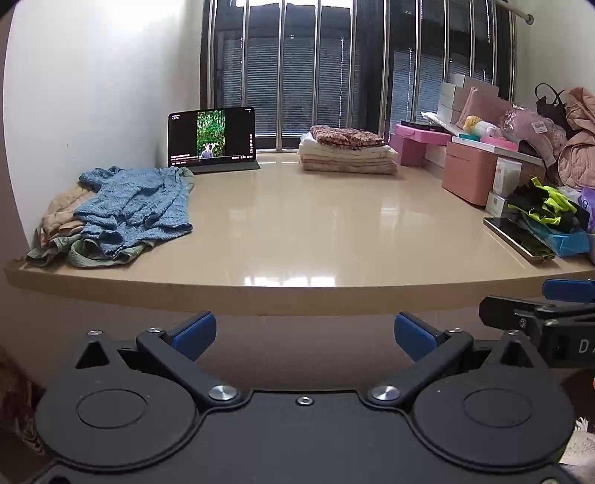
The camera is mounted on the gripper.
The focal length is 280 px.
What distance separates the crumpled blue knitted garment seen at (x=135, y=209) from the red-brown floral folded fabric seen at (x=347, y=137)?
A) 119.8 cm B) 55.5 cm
B)
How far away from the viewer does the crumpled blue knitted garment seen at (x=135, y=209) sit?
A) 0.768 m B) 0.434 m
B)
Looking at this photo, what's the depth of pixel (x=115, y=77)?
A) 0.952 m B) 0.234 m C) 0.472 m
C)
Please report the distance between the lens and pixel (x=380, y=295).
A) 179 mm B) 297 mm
B)
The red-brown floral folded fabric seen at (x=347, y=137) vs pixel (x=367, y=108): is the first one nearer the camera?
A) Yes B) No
A)
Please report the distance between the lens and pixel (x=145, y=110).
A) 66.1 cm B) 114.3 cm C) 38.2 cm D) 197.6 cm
A)
